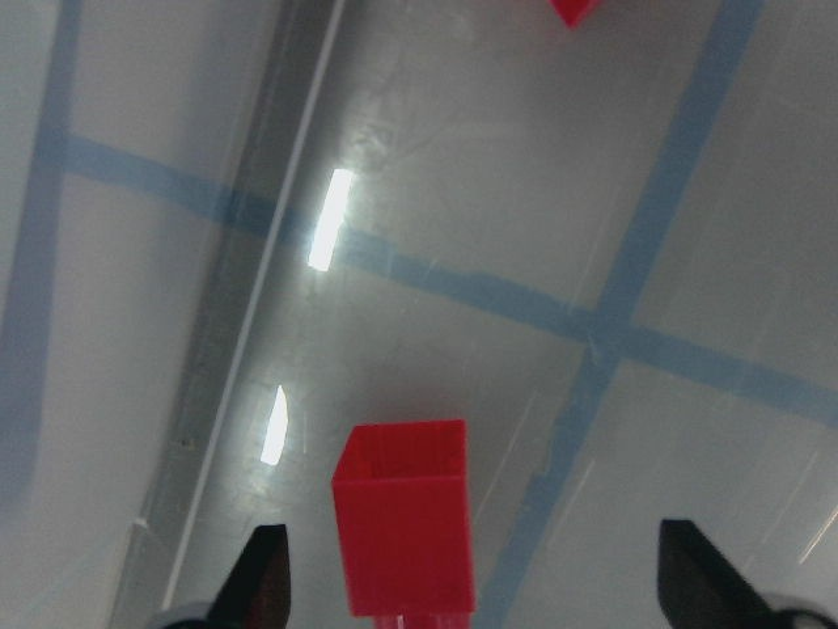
The horizontal and vertical correction to target the red block at (400,490) is 1.7 cm to the left and 2.1 cm up.
The distance from the camera to the red block at (400,490) is 13.6 cm.
